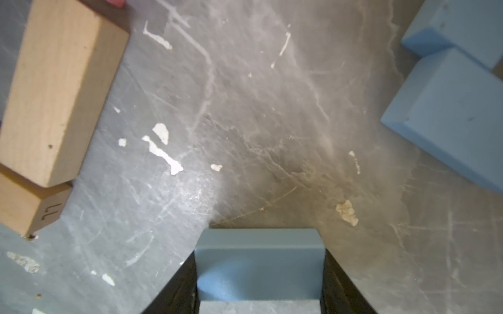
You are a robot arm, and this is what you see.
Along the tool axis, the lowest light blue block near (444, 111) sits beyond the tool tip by 8 mm.
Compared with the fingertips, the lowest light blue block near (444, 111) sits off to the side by 73 mm to the right.
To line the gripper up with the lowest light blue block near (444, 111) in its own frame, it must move 72 mm up.
